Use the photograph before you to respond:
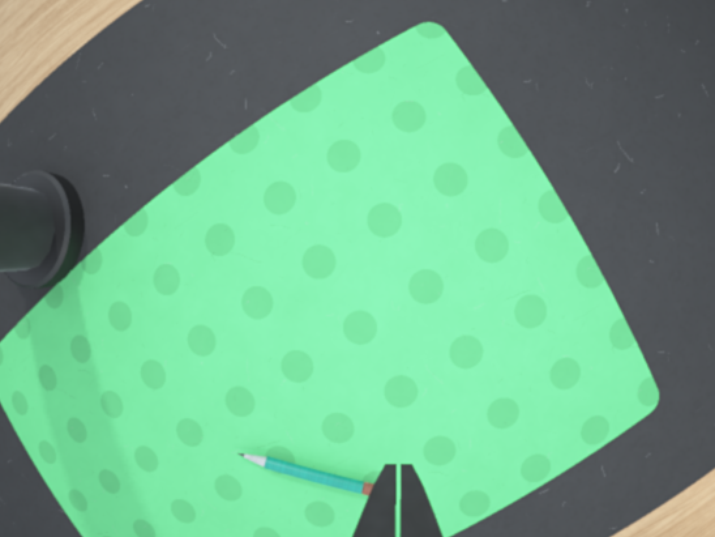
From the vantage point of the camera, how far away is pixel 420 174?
291mm

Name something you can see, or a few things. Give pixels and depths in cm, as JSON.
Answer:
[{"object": "pen", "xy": [311, 474], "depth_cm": 29.3}]

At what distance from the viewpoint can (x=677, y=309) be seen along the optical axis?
0.897ft

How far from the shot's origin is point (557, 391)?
11.16 inches

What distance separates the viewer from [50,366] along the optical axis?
0.324 metres

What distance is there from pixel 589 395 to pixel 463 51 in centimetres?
24.3

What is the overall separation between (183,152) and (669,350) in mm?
363

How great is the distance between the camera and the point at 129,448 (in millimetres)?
317

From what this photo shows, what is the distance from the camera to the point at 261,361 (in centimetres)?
30.4

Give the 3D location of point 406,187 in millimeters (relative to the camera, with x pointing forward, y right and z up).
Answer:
(292, 30, 51)

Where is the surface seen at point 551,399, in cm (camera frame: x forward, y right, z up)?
(28.4, 12.6, -8.5)

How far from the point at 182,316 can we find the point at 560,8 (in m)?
0.339

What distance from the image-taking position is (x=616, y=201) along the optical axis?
0.278 m

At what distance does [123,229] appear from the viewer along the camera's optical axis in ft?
1.028

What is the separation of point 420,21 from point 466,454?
29.1cm
